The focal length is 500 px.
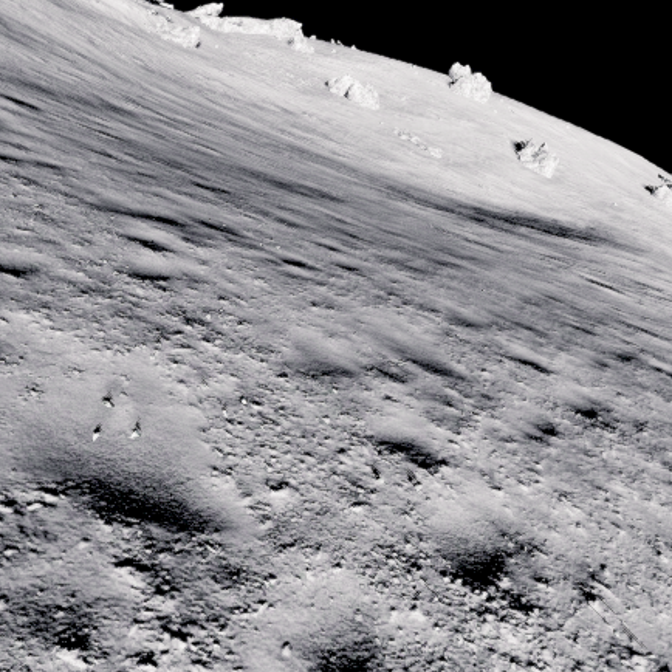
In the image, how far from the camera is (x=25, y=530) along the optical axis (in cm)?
238

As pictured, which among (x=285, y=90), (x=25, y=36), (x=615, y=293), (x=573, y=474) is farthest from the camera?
(x=285, y=90)

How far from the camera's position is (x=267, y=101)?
46.8 m

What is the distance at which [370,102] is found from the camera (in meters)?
59.2

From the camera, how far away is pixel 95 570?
238 cm

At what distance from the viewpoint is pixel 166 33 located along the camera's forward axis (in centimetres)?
5180

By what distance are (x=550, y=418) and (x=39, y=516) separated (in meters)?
5.55

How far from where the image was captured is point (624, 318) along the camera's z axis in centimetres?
1438

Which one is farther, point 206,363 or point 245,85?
point 245,85

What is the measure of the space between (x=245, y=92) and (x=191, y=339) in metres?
49.0

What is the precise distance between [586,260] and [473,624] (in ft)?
79.9

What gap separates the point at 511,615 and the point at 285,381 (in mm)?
2336

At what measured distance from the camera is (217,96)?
40.5m

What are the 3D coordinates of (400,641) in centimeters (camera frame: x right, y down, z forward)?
(32, 162, 285)

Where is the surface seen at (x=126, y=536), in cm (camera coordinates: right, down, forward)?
(-112, 104, 260)

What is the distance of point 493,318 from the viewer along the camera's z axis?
9.25 m

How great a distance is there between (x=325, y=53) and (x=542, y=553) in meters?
85.1

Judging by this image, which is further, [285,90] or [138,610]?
[285,90]

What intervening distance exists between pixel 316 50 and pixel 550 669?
285 feet

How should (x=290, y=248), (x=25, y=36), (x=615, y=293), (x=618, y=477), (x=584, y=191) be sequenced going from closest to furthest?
1. (x=618, y=477)
2. (x=290, y=248)
3. (x=615, y=293)
4. (x=25, y=36)
5. (x=584, y=191)

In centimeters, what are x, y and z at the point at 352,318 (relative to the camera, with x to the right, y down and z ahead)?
(18, -26, 654)

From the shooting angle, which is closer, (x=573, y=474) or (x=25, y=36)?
(x=573, y=474)

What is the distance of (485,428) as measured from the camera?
537 cm
